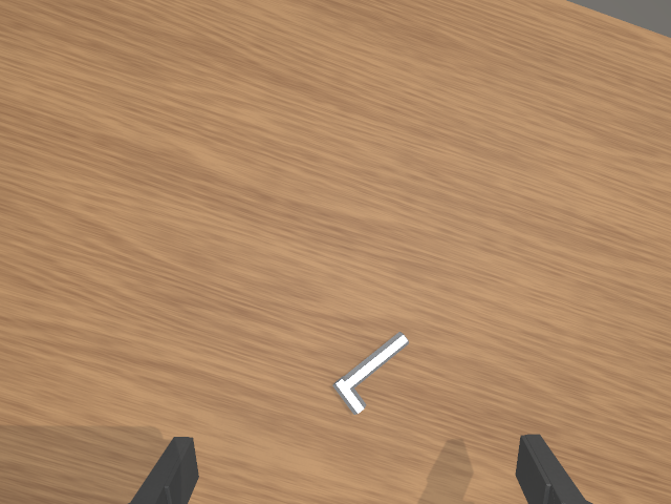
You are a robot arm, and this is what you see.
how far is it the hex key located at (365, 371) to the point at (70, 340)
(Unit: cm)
roughly 11.0 cm
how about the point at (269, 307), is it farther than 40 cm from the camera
nope
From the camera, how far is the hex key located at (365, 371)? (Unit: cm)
roughly 16.1 cm
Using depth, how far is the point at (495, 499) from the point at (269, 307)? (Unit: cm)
roughly 11.3 cm
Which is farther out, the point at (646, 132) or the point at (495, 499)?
the point at (646, 132)
